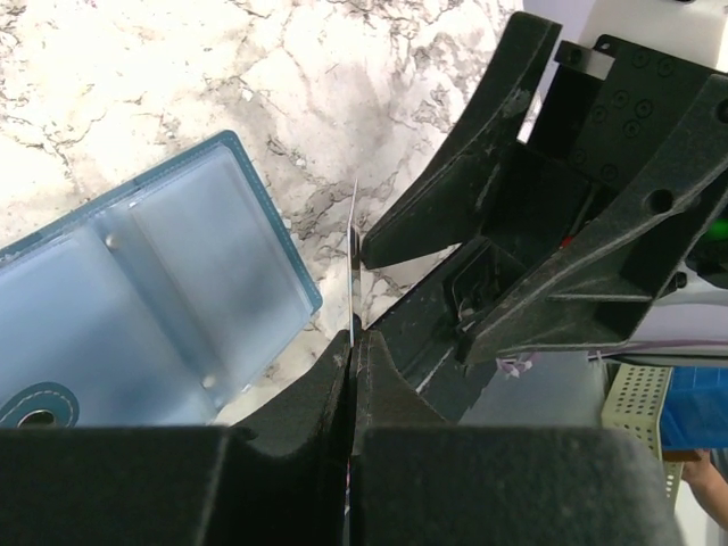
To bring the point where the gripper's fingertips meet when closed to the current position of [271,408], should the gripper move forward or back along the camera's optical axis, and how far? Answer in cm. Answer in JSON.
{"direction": "back", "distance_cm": 6.2}

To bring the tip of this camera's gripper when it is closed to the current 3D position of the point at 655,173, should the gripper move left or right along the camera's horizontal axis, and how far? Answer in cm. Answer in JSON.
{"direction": "right", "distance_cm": 9.8}

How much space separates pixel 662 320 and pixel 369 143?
567mm

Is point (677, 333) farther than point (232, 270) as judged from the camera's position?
Yes

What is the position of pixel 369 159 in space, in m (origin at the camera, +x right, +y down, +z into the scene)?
(0.004, -0.075, 0.329)

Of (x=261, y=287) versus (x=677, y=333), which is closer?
(x=261, y=287)

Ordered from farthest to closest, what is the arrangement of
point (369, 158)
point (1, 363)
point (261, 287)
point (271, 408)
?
point (369, 158)
point (261, 287)
point (1, 363)
point (271, 408)

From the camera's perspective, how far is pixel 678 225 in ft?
0.557

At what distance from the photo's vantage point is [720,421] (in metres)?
0.693

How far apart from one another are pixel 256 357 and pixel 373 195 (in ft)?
0.483

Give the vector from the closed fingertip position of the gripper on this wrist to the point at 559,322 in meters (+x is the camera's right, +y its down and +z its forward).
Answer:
(0.077, -0.002, 0.036)

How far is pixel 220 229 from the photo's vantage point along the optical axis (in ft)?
0.718

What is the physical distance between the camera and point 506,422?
480 millimetres

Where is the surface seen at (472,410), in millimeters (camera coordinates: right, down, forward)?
(94, 119, 423)

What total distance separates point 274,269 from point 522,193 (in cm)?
12.3

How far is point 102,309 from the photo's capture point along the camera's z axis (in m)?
0.181

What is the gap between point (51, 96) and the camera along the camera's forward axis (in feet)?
0.593

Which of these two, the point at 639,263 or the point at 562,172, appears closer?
the point at 639,263

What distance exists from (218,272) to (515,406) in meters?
0.382

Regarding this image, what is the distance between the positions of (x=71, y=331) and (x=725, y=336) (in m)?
0.763

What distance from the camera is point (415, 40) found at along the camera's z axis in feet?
1.269

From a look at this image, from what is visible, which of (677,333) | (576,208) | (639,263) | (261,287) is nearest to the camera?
(639,263)

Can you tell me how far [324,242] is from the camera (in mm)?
291

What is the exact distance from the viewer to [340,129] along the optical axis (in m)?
0.308

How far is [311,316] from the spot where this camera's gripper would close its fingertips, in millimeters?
119

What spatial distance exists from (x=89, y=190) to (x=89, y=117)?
0.028m

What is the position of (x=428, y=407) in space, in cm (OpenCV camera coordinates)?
(1.1, 2.4, 8.6)
